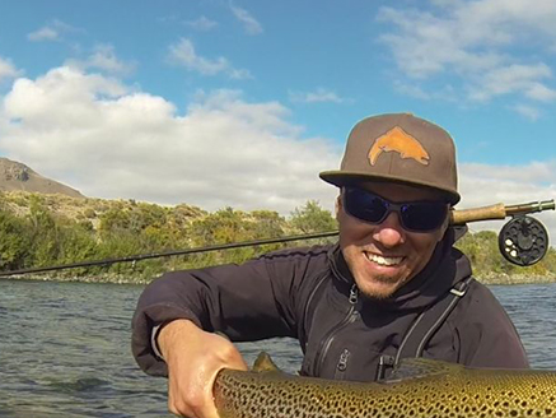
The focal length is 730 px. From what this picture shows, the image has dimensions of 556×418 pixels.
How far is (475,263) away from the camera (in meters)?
65.4

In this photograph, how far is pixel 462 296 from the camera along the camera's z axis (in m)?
3.53

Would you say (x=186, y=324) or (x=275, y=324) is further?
(x=275, y=324)

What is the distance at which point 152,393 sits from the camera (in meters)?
9.51

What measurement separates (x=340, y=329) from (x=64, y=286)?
31.8 metres

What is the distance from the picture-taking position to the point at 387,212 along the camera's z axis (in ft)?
11.7

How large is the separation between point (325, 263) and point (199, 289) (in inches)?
29.5

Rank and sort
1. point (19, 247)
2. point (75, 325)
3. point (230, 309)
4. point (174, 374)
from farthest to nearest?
point (19, 247), point (75, 325), point (230, 309), point (174, 374)

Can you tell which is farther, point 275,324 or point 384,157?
point 275,324

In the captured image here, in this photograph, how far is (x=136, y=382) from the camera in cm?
1024

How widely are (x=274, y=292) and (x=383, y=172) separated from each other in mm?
1172

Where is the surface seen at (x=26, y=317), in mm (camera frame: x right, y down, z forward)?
(-6028, 2656, 18505)

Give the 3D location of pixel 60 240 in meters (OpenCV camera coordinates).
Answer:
(-13.44, 1.99, 47.55)

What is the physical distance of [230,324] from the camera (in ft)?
14.1

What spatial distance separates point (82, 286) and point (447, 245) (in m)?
32.8

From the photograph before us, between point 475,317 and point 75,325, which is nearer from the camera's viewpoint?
point 475,317

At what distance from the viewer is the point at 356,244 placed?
12.1 ft

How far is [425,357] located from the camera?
3306 mm

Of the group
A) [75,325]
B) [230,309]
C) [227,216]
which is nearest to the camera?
[230,309]

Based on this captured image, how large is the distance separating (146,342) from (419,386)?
157cm

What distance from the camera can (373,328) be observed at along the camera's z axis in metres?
3.73

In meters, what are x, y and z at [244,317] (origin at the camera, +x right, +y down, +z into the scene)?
(-0.18, 0.63, 4.27)

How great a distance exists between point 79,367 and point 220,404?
27.9 ft
